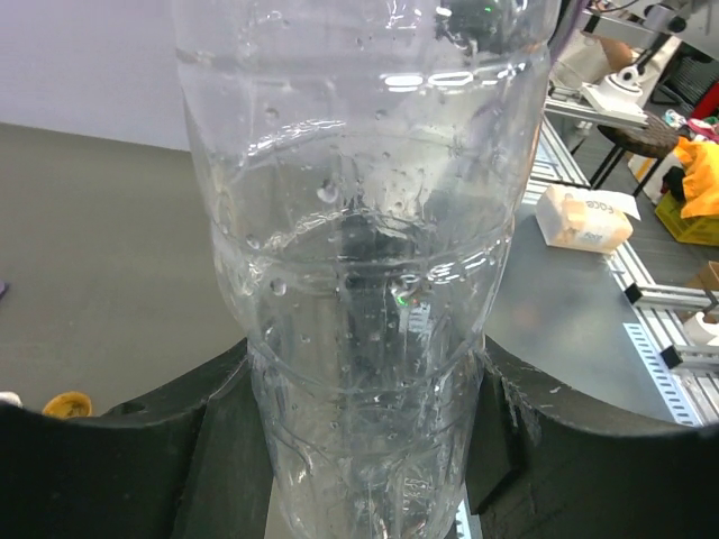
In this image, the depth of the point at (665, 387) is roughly 630 millimeters.
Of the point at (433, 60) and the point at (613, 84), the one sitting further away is the point at (613, 84).
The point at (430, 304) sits 92 millimeters from the camera.
